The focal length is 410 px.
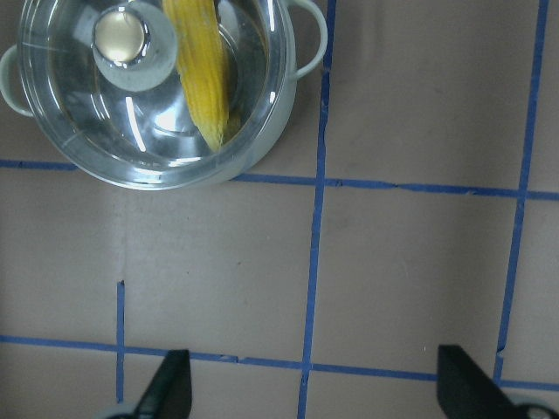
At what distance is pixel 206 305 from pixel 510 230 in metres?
0.384

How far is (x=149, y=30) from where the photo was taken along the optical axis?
304 millimetres

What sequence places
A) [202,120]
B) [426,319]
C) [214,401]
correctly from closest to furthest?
[202,120] → [426,319] → [214,401]

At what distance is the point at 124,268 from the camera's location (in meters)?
0.525

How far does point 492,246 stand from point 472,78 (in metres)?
0.200

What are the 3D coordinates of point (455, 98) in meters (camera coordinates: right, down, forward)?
(0.202, -0.129, 0.470)

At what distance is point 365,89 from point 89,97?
0.993 feet

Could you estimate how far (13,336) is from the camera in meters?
0.549

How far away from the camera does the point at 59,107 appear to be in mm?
382

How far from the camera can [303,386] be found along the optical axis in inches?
20.71

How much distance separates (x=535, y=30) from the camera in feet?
1.494

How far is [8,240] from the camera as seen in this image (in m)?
0.533

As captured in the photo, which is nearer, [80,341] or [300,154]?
[300,154]

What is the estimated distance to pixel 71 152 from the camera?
1.230ft

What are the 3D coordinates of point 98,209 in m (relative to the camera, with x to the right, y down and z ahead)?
(-0.234, 0.000, 0.518)

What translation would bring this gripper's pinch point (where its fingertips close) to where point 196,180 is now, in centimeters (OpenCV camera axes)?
(-8.9, -8.4, 20.7)

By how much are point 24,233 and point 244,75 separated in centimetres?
35.7

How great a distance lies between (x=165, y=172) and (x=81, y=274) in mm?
247

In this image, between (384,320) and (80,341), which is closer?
(384,320)

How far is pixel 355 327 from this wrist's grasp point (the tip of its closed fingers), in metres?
0.372

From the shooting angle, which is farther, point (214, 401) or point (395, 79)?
point (214, 401)

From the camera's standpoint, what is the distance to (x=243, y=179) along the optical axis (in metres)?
0.499

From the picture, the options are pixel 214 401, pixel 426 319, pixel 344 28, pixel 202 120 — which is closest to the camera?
pixel 202 120

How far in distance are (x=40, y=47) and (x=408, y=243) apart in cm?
43.8

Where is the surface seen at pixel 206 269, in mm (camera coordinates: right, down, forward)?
(-95, 76, 517)

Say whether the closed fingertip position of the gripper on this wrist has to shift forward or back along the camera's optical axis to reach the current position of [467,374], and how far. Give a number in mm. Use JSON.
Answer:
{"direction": "back", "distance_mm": 36}

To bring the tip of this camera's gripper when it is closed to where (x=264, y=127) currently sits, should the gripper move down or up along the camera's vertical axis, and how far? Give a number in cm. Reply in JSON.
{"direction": "up", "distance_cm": 13.1}
